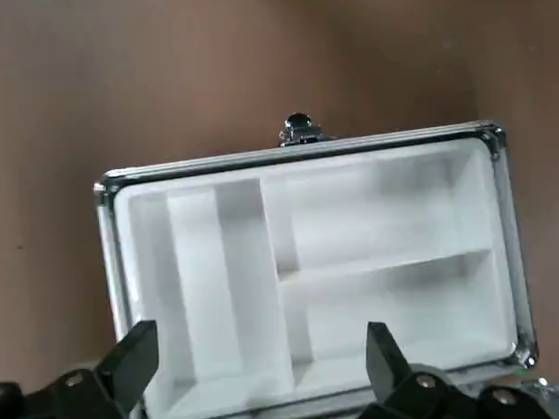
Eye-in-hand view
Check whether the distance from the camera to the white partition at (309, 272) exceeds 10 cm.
Yes.
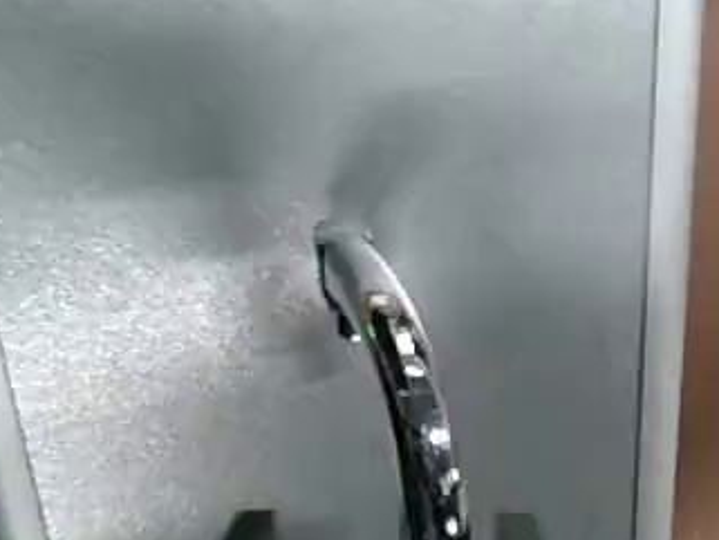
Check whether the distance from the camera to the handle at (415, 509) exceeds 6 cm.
Yes.
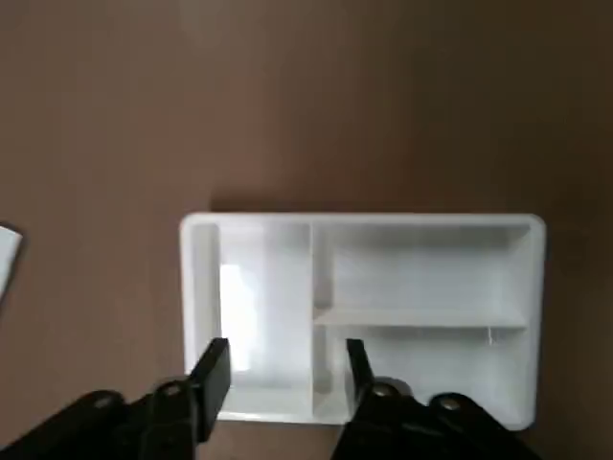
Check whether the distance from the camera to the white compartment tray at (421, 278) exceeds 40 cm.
No.
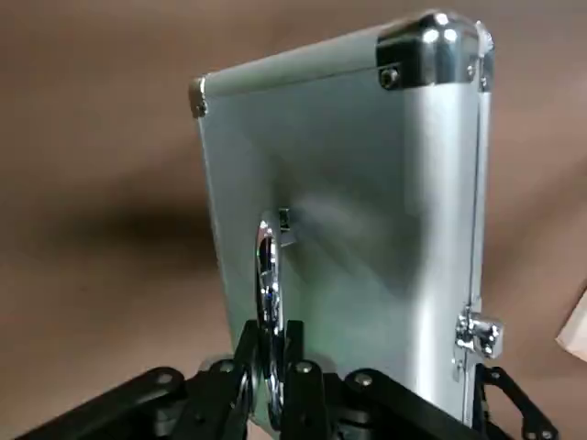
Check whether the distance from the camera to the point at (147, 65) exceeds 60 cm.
No.
